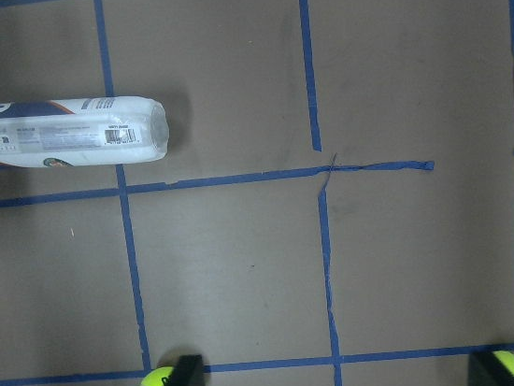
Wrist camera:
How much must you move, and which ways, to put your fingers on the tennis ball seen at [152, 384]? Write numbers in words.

left by nineteen centimetres; down by nineteen centimetres; forward by thirty-three centimetres

